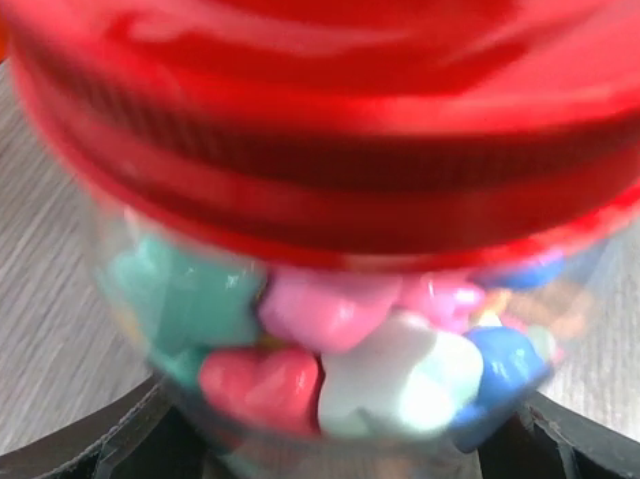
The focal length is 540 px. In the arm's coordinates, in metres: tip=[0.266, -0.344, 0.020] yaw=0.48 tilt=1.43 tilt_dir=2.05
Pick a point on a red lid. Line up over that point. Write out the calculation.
Red lid: at (425, 120)
Going straight down, the gripper lands at: (341, 385)
Error right in the image ≈ 0.004 m
Error up in the image ≈ -0.025 m (measured parallel to the ground, though from here the point appears above the landing spot)
Image right, in the arm's axes = (cos(yaw), sin(yaw)) = (cos(0.48), sin(0.48)) = (0.887, 0.462)
Image up, in the arm's axes = (-sin(yaw), cos(yaw)) = (-0.462, 0.887)
Move = error right × image right + error up × image up = 0.004 × (0.887, 0.462) + (-0.025) × (-0.462, 0.887) = (0.015, -0.020) m
Goal = tip + move = (0.266, -0.344) + (0.015, -0.020) = (0.281, -0.364) m
Length of the move = √(0.015² + (-0.020)²) = 0.025 m
Lined up to begin with (within 0.02 m)? 0.025 ≥ 0.02, so no
